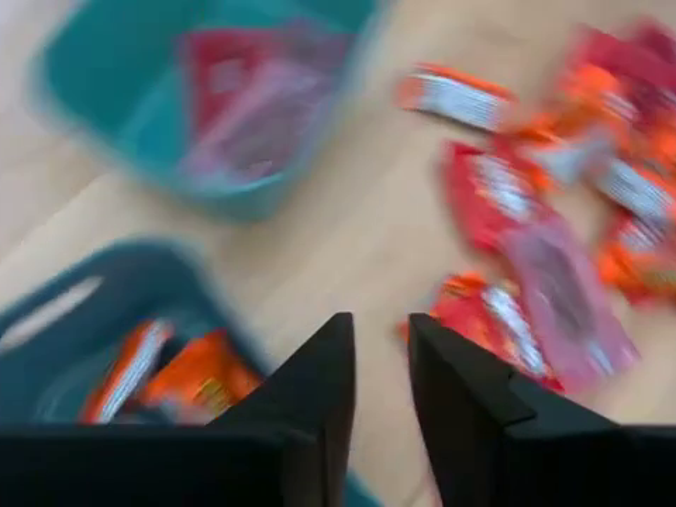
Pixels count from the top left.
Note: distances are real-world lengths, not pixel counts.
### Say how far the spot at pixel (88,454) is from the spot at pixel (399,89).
approximately 13.7 inches

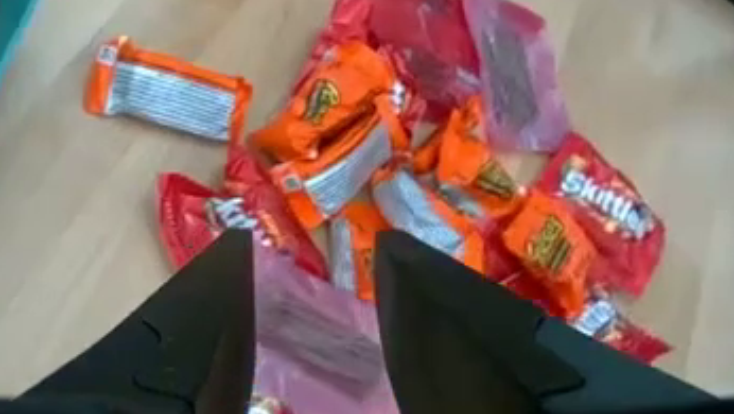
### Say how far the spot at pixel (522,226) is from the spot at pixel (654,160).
approximately 6.0 inches

